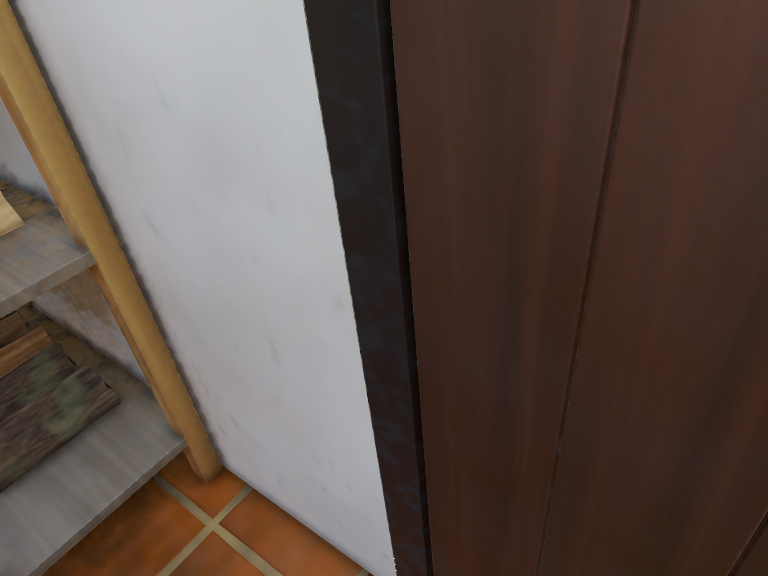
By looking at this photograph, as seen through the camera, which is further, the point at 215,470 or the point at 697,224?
the point at 215,470

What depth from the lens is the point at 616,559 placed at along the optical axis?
506mm

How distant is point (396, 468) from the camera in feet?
2.167

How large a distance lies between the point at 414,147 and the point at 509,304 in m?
0.132

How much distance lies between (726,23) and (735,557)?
0.374 m

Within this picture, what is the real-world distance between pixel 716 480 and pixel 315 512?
68.8 centimetres

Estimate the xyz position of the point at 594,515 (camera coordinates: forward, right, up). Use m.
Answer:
(0.490, 0.183, -0.198)

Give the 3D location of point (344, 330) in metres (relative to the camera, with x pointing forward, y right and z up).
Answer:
(0.560, -0.039, -0.042)

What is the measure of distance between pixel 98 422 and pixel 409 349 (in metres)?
0.803

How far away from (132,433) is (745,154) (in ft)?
3.427

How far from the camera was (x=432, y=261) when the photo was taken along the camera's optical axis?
0.437m

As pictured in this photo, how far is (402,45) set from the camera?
0.346 metres

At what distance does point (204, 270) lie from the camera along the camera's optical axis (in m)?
0.679

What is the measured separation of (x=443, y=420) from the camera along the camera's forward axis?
1.814 feet

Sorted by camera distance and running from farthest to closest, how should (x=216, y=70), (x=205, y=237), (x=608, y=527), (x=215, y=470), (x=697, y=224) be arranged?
(x=215, y=470)
(x=205, y=237)
(x=608, y=527)
(x=216, y=70)
(x=697, y=224)

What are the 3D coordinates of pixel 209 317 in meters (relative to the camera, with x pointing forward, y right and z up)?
(0.750, -0.232, -0.039)

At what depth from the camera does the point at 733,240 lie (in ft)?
0.955

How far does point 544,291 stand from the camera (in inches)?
15.19

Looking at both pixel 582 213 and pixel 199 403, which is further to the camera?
pixel 199 403

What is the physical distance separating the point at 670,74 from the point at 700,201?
0.067 m

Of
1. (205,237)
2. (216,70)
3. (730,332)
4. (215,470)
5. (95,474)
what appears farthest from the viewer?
(215,470)

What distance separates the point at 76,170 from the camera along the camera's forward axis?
2.321 feet

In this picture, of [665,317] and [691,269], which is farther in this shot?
[665,317]
